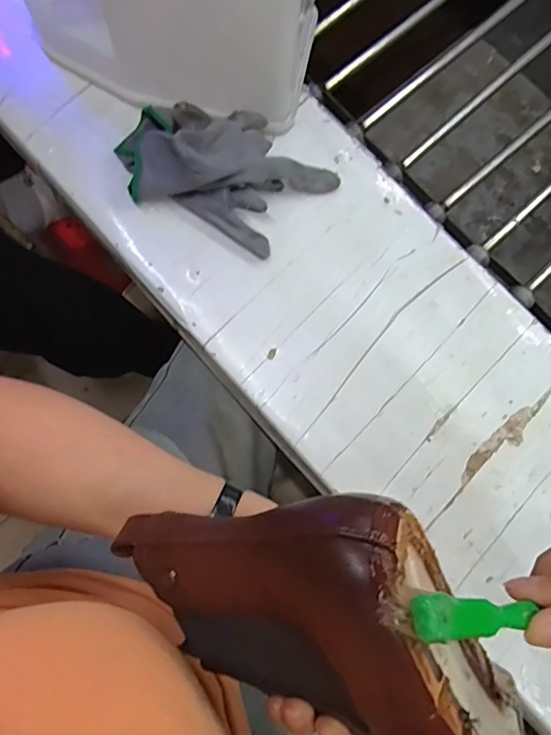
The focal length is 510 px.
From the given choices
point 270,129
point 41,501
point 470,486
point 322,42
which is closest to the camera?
point 41,501

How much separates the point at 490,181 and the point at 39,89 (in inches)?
22.00

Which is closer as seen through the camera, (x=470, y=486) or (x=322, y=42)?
(x=470, y=486)

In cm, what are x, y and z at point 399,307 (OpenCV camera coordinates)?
(10.9, -5.2, 45.1)

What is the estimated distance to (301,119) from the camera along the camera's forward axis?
481mm

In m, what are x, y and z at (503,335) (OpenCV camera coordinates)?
(0.199, -0.028, 0.448)

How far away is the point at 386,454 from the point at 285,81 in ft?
1.055

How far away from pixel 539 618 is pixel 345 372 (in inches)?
10.29

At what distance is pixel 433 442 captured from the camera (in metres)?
0.426

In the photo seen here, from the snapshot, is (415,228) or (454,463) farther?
(415,228)

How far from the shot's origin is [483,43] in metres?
0.760

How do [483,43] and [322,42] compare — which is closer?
[322,42]

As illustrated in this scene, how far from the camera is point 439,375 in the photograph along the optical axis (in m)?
0.437

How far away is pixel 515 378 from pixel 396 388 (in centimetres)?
10.5

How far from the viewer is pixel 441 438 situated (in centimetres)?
42.7

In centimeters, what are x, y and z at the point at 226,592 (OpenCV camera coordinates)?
(-2.1, 9.4, 21.6)

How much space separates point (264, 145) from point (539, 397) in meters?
0.320

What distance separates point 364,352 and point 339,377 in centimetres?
3.2

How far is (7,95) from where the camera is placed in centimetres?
48.8

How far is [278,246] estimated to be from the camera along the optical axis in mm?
452

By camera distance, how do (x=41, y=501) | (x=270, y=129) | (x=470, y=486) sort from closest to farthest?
(x=41, y=501)
(x=470, y=486)
(x=270, y=129)

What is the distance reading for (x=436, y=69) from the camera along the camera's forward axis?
550 millimetres

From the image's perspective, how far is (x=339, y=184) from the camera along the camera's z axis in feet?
1.533
